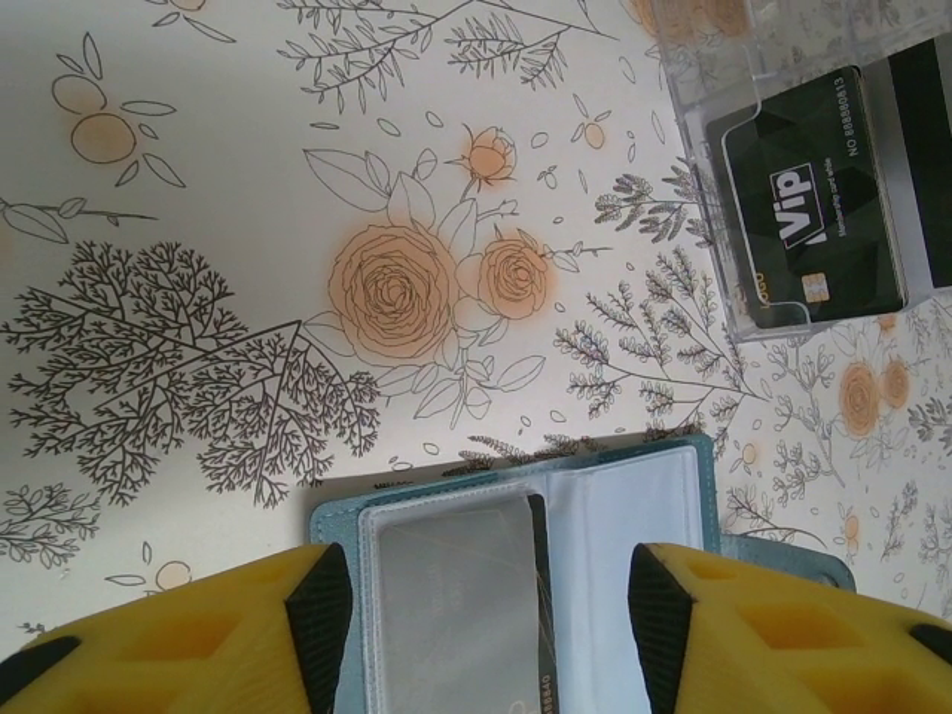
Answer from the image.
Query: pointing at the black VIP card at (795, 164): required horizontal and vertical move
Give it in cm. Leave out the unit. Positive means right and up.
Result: +11.8, +4.2
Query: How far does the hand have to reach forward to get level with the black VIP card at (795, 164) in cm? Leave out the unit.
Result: 16.2
